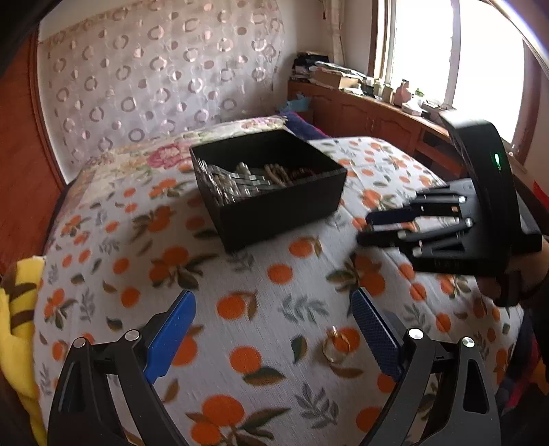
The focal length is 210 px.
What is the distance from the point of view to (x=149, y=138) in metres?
1.584

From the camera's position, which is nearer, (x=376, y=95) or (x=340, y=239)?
(x=340, y=239)

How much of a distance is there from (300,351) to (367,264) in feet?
0.330

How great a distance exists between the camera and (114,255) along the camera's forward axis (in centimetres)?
17.7

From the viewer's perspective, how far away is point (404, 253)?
145 millimetres

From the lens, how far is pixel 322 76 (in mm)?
1443

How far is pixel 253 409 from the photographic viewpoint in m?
0.099

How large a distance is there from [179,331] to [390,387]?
14.5cm

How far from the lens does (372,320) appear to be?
0.269 ft

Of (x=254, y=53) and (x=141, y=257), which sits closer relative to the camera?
(x=141, y=257)

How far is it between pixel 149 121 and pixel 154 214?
1892 millimetres

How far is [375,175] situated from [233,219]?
24.5 cm

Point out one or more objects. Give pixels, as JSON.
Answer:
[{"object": "gold ring", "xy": [335, 348]}]

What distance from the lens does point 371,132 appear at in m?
1.290

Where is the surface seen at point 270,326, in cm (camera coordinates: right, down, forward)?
(-0.3, 6.7, 14.1)

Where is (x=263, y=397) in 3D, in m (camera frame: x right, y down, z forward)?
(-0.007, 0.105, 0.106)

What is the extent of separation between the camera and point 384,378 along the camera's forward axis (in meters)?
0.110
